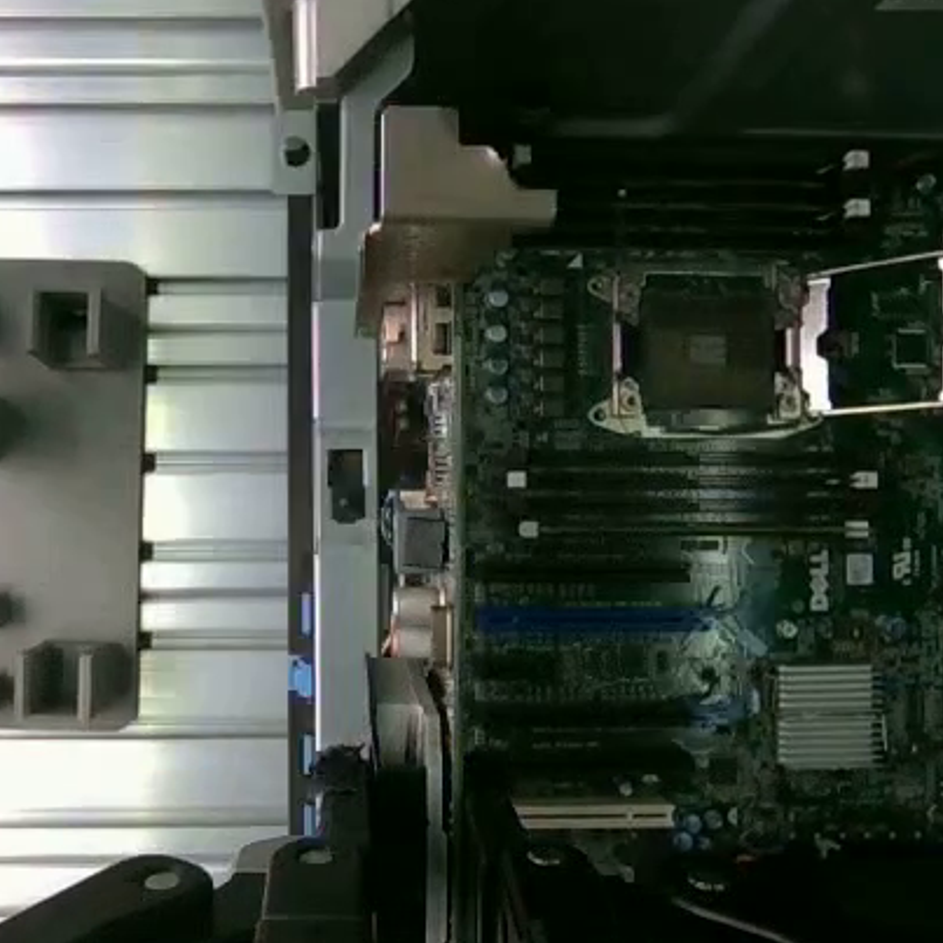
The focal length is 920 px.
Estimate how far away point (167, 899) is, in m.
0.10
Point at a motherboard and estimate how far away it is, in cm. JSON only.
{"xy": [740, 567], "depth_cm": 39.8}
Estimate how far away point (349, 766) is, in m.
0.15
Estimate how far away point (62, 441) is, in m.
0.41
